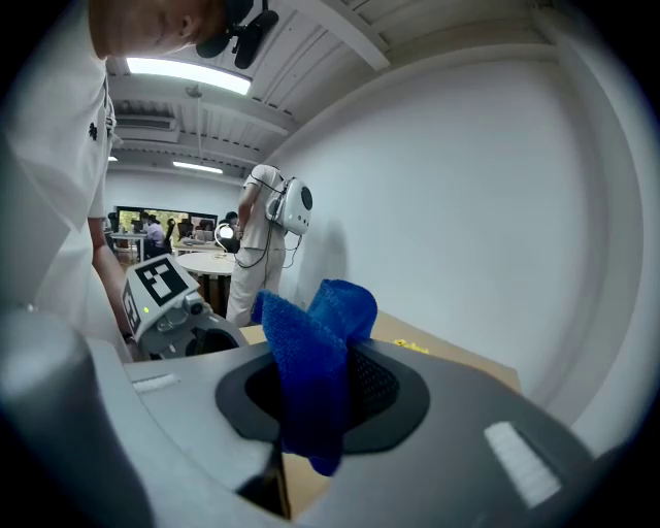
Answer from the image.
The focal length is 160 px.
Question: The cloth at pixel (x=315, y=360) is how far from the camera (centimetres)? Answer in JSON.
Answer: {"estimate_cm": 7.2}

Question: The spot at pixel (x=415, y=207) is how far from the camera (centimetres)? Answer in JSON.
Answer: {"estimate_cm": 80.6}

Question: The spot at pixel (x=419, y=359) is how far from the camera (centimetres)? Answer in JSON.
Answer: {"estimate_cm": 6.6}

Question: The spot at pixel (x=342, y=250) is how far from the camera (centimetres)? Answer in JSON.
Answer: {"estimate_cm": 121.7}

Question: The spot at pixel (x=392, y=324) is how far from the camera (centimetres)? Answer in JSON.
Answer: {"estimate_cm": 80.2}

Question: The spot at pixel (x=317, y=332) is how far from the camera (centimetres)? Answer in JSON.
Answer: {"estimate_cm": 7.7}

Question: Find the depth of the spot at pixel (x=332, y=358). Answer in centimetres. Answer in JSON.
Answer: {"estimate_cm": 7.5}

